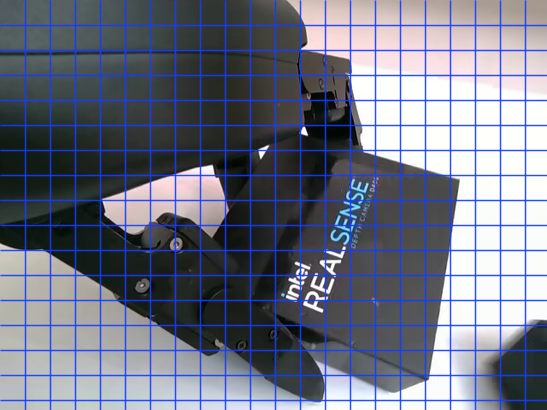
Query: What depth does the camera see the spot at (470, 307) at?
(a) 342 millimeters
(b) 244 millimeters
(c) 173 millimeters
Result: c
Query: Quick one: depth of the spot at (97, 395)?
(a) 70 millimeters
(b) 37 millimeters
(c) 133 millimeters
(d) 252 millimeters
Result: c
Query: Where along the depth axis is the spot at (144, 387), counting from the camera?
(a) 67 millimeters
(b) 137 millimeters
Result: b
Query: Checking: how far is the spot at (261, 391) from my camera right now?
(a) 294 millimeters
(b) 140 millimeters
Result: b
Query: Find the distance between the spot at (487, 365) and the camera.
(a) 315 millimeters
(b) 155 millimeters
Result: b
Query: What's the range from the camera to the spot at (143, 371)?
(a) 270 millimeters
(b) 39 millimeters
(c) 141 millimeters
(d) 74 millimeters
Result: c
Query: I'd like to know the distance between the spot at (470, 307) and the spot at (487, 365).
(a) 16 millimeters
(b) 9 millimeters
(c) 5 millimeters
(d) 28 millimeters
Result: d
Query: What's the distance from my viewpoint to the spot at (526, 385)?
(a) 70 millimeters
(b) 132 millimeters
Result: b
